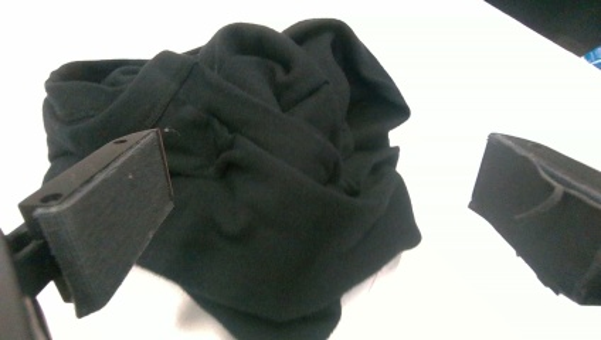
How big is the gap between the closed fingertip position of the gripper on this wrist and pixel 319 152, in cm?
2.8

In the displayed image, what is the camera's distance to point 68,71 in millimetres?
154

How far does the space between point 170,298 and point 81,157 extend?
8.2cm

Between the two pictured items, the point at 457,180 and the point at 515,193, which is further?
the point at 457,180

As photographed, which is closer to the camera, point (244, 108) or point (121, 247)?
point (121, 247)

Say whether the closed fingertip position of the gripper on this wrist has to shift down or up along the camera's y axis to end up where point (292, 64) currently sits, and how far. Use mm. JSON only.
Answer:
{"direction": "up", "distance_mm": 46}

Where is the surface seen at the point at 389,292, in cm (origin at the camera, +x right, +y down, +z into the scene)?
(5.4, 7.4, 18.7)

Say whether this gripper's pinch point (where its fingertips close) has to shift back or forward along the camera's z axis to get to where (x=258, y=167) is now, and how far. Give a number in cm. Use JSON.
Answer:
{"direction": "forward", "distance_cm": 2.2}

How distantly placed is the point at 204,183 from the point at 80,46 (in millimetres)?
151

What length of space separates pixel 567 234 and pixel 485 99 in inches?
10.08

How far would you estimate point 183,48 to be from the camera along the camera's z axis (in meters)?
0.227

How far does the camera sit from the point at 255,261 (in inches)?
5.12

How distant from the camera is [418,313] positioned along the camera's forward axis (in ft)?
0.608

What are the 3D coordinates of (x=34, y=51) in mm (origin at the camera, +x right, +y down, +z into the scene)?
(-172, -77, 198)

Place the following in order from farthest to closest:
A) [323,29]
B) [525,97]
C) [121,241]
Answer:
[525,97]
[323,29]
[121,241]

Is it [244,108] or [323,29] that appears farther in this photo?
[323,29]

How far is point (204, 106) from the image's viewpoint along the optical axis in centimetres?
15.2

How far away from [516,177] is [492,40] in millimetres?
317

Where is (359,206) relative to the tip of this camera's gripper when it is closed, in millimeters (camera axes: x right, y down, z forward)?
(20, 20, 24)

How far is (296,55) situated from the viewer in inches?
5.79

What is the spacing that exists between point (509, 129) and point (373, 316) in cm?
21.1

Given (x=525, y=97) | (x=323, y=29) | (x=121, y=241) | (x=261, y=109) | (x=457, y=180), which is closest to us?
(x=121, y=241)

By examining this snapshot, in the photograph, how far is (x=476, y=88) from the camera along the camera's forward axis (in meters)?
0.285

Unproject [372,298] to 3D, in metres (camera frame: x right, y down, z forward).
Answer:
(0.042, 0.076, 0.183)

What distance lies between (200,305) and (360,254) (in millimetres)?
77

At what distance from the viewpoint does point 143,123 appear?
14.4 cm

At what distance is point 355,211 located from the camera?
0.430 ft
